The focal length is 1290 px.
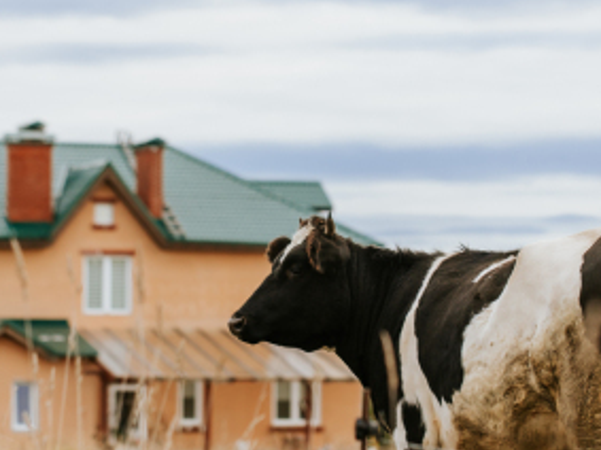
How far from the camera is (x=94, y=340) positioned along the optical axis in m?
32.9

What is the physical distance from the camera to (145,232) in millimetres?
34680

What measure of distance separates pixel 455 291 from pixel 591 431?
1263mm

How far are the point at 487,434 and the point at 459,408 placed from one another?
0.19 meters

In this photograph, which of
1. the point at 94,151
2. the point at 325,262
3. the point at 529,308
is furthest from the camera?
the point at 94,151

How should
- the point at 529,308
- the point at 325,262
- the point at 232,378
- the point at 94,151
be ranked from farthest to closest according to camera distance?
the point at 94,151 > the point at 232,378 > the point at 325,262 > the point at 529,308

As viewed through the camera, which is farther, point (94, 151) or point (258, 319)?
point (94, 151)

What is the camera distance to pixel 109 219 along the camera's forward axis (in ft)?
112

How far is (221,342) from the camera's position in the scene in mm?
34002

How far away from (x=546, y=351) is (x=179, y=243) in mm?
28716

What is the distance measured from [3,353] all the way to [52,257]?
3236 mm

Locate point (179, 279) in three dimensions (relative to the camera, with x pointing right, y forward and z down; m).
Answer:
(-3.29, 34.98, 1.47)

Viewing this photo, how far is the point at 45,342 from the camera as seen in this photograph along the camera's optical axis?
31153mm

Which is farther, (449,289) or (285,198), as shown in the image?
(285,198)

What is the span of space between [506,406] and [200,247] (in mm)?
28828

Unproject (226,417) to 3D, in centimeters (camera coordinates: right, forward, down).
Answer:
(-196, 3396, 509)

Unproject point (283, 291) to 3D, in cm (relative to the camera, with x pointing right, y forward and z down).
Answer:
(-11, 837, 43)

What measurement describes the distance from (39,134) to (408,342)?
27.5m

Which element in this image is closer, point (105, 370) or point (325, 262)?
point (325, 262)

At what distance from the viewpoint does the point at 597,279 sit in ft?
20.0

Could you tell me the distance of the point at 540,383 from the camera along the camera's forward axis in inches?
250

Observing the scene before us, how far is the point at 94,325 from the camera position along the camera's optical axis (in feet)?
111

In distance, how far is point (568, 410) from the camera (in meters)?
6.18
